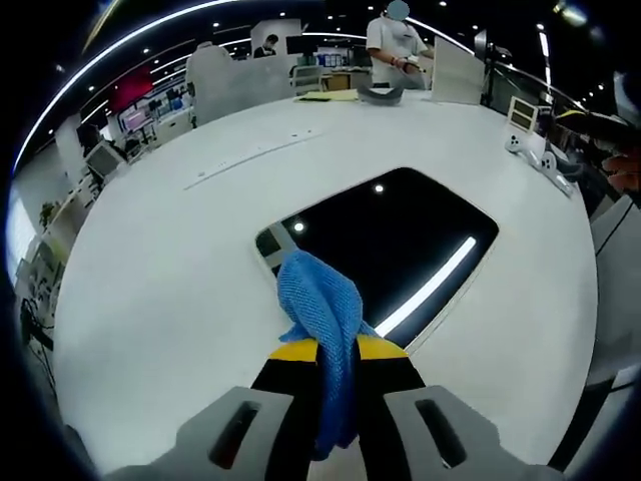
When the point at (284, 151) and the tabletop at (180, 261) are compared by distance to the camera, the closer is the tabletop at (180, 261).
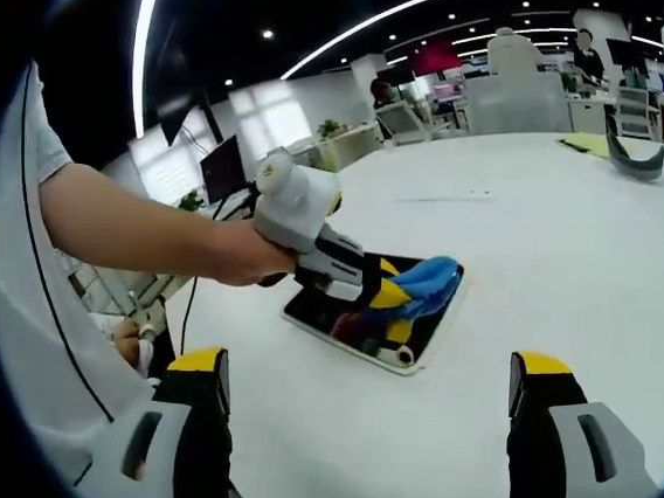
When the cloth at (428, 281) and the point at (181, 268) are compared by distance to the camera, the closer is the point at (181, 268).
